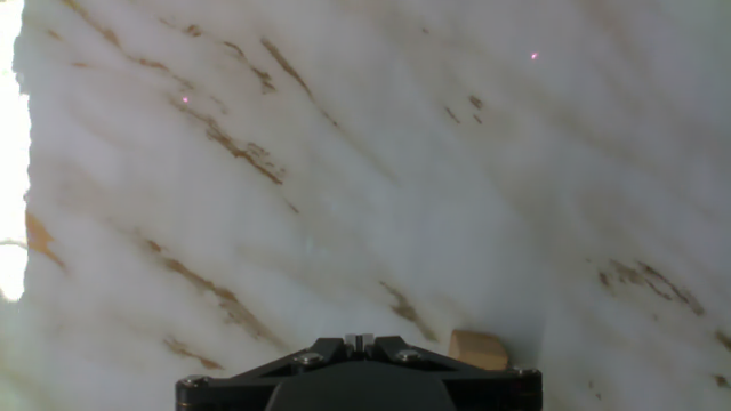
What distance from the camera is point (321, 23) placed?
0.326m

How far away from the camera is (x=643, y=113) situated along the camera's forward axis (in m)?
0.327

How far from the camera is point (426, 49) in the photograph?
32.6 cm

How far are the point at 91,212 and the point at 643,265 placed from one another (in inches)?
14.36

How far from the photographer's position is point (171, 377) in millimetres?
356

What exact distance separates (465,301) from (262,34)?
218 mm

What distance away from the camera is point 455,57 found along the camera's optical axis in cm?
32.6

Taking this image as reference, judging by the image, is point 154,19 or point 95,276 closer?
point 154,19

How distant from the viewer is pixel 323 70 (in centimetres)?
32.9

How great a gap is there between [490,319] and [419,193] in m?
0.097

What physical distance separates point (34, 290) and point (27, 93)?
5.20 inches

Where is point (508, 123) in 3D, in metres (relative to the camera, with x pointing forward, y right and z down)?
(0.330, 0.089, -0.049)

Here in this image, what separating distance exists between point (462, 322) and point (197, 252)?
0.184 m

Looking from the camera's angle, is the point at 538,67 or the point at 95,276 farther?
the point at 95,276

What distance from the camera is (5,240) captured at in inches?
13.69

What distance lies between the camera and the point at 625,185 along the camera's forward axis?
1.091ft

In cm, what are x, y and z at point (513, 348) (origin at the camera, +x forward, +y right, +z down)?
(34.8, 9.7, 9.9)

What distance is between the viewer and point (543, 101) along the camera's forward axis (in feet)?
1.075

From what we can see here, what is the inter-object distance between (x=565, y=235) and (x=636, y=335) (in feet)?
0.273

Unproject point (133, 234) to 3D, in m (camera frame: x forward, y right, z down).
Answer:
(0.345, -0.157, 0.023)
